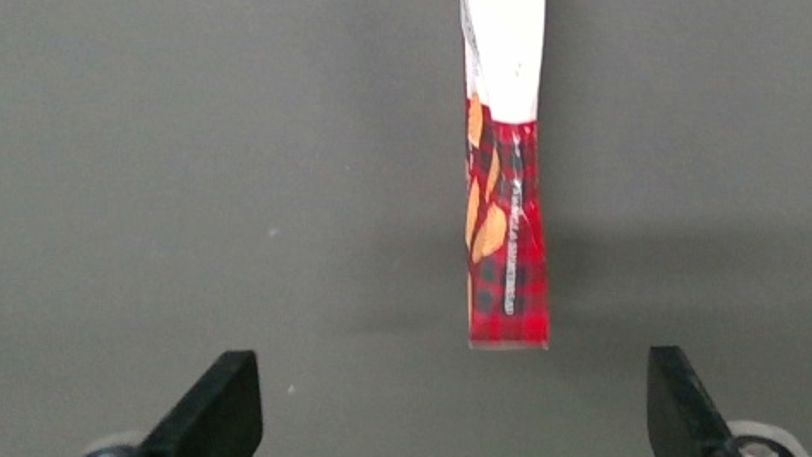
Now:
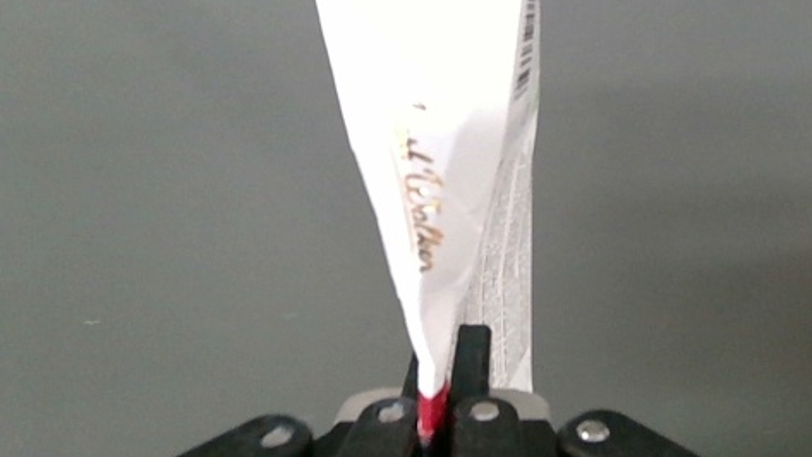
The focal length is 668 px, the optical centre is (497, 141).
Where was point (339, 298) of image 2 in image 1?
[354, 205]
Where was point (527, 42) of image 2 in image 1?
moved
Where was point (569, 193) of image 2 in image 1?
[710, 47]
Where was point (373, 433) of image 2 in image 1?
on the gripper
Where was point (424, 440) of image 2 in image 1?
on the gripper
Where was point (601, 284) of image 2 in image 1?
[747, 186]
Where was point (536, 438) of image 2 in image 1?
on the gripper
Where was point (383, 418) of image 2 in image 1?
on the gripper
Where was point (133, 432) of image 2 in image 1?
[23, 415]
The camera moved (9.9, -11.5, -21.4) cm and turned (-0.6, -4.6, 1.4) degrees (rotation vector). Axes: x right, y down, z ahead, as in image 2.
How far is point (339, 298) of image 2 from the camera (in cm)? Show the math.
Match in image 1: (354, 205)
Lens distortion: small
Corrected for the turn = (354, 205) rotated by (0.6, 4.6, -1.4) degrees = (411, 200)
Shift in y = 200 - 298 = -98 px
Pixels from centre = 200 - 141 = 59 px
Depth = (focal length · move down - pixels from centre · move ahead) / shift = (668 · (-11.5) - 59 · (-21.4)) / (-98) = (-7682 - (-1262.6)) / (-98) = -6419.4 / (-98) = 65.5 cm
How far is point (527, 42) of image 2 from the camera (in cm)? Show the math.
Match in image 1: it moved, so can't triangulate
Estimated depth ≈ 13.5 cm
